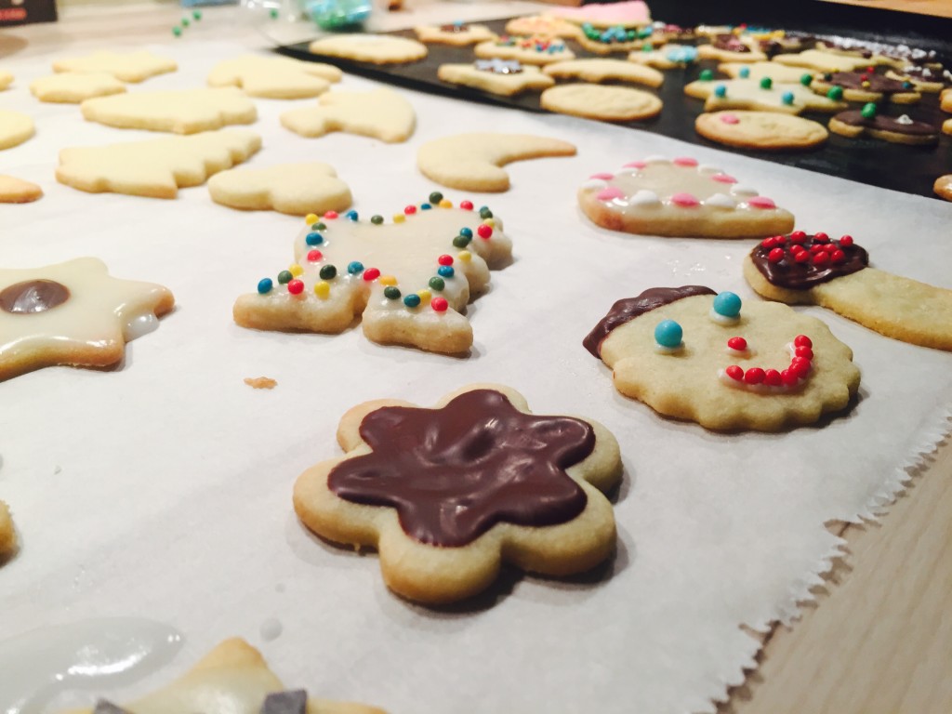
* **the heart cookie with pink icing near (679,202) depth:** 33.5 cm
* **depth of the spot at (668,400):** 25.8 cm
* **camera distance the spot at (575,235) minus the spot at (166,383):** 6.9 cm
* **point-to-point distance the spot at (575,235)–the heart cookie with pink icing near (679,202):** 2.8 cm
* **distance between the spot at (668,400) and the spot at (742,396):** 1.5 cm
